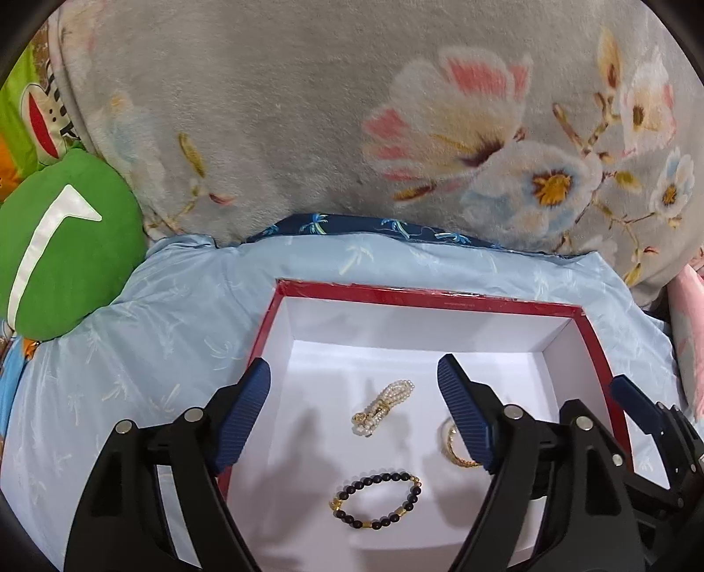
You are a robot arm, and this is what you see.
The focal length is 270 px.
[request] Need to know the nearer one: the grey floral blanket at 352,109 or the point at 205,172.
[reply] the grey floral blanket at 352,109
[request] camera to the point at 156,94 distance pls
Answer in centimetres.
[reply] ~19.8 centimetres
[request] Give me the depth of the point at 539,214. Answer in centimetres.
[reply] ~32.0 centimetres
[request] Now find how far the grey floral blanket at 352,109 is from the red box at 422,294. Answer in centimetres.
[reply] ~19.8 centimetres
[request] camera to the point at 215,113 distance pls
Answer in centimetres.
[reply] ~23.3 centimetres
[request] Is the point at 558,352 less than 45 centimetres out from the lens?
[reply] yes
